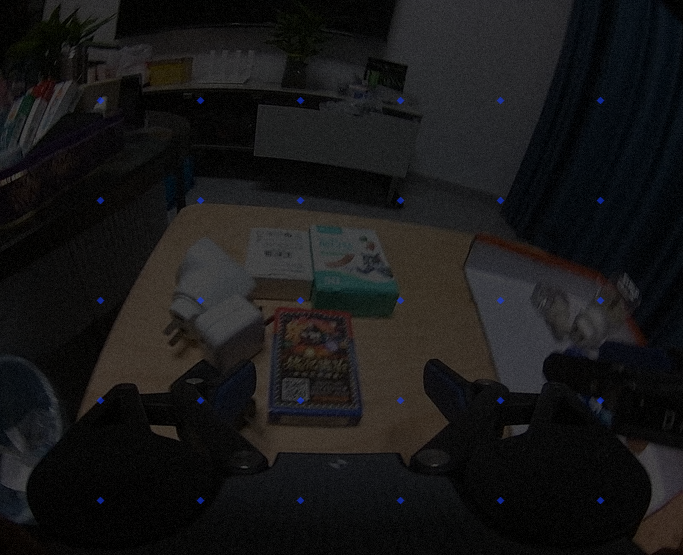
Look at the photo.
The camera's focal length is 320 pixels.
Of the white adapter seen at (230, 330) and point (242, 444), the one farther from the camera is the white adapter seen at (230, 330).
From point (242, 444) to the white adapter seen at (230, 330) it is 130 millimeters.
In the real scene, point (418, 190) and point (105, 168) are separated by 1583 millimeters, point to point.
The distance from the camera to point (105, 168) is 296 millimeters.
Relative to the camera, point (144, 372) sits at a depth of 191 millimeters.
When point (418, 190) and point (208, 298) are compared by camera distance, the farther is point (418, 190).
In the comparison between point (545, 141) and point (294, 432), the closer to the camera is point (294, 432).
